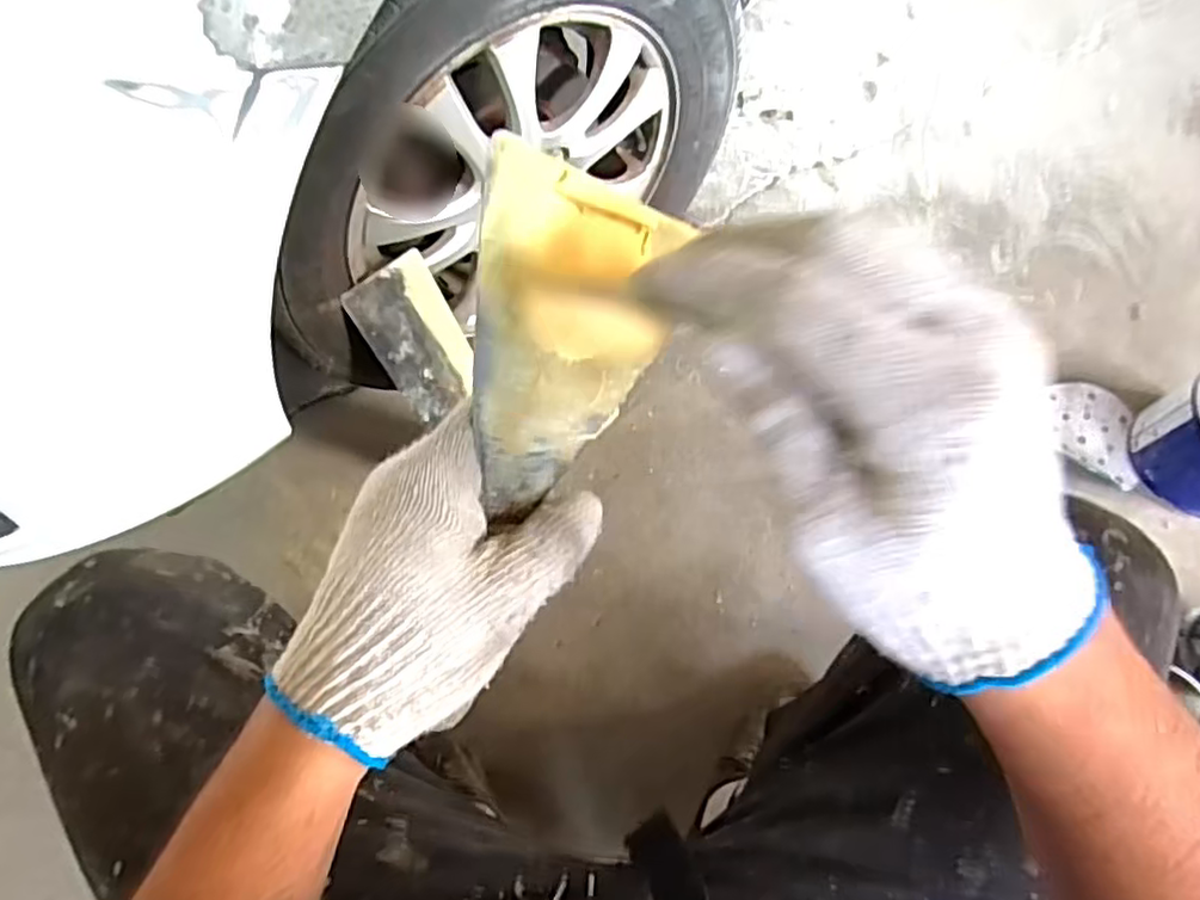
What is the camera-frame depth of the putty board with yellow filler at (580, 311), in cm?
27.3
